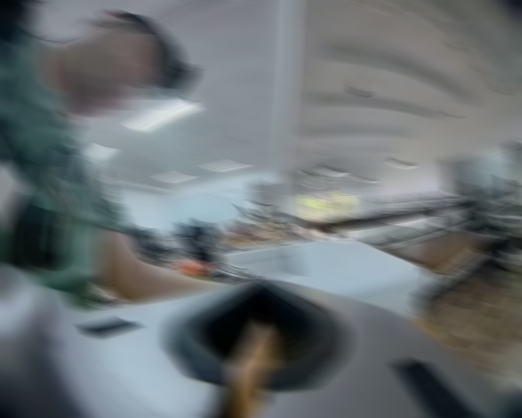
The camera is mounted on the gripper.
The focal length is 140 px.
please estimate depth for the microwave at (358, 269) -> Approx. 0.28 metres.
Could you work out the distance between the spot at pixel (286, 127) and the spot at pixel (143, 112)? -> Approx. 3.25 metres.
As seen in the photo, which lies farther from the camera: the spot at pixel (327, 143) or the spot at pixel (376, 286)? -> The spot at pixel (327, 143).
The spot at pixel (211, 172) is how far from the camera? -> Approx. 5.93 metres.
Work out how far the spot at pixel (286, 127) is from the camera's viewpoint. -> Approx. 1.60 metres.
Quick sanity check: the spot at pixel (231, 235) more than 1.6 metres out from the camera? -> Yes.
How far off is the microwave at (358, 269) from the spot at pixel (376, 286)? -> Approx. 0.07 metres.
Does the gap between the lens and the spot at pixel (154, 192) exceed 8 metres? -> No.
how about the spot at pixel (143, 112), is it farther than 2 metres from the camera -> Yes.
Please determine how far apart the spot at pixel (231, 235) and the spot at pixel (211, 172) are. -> Approx. 4.40 metres.
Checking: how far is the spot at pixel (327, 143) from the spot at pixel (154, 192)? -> Approx. 7.39 metres.
